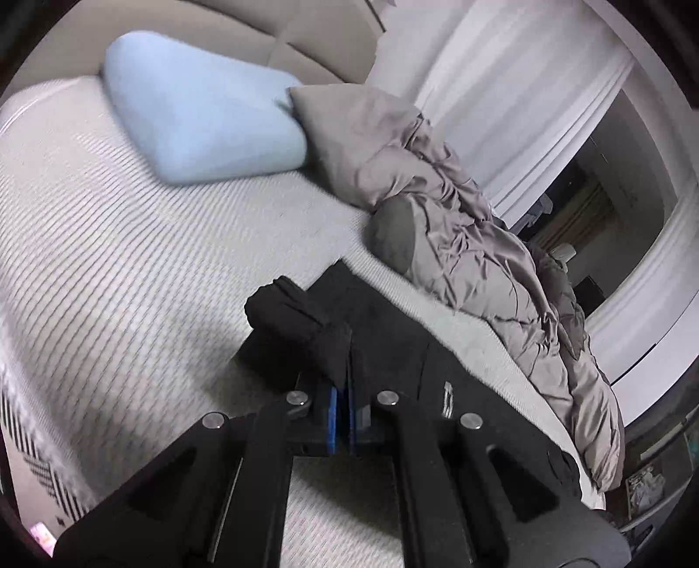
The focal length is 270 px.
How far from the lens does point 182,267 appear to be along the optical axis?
0.860 feet

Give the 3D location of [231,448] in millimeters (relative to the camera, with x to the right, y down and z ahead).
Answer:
(-32, 49, 61)

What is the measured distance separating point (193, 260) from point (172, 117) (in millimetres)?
258

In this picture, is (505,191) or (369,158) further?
(505,191)

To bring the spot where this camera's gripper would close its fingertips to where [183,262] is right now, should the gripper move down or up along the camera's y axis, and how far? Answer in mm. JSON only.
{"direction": "up", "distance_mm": 50}

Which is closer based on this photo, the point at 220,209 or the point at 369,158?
the point at 220,209

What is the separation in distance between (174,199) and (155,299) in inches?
6.88

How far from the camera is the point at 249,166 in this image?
1.578 feet

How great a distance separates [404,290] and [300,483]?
0.464m

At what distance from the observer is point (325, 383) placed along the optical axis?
0.094 meters

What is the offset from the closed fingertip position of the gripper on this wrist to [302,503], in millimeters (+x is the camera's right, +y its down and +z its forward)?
(-33, 160, 37)

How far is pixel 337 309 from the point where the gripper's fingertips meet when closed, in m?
0.240

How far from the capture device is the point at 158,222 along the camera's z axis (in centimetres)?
27.3

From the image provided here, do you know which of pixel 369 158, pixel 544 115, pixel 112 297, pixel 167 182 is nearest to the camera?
pixel 112 297

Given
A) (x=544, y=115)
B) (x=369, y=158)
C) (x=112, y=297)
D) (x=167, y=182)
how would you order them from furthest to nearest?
(x=544, y=115), (x=369, y=158), (x=167, y=182), (x=112, y=297)

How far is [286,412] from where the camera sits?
73 mm

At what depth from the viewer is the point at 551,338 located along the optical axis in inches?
27.96

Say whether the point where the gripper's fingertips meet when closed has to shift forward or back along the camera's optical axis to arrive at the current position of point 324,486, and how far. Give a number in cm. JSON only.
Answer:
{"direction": "forward", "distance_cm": 5.9}

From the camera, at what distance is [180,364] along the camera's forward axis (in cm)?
19.5

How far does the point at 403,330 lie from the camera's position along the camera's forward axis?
43.8 centimetres

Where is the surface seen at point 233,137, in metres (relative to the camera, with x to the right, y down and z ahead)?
(-0.190, -0.245, 0.404)

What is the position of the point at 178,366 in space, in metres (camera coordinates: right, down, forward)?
(-0.140, 0.078, 0.191)

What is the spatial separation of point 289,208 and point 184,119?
0.274m

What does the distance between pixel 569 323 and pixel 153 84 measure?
139.1cm

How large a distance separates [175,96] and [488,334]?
3.113ft

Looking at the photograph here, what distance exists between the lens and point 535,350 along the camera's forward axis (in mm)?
676

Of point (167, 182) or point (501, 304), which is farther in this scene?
point (501, 304)
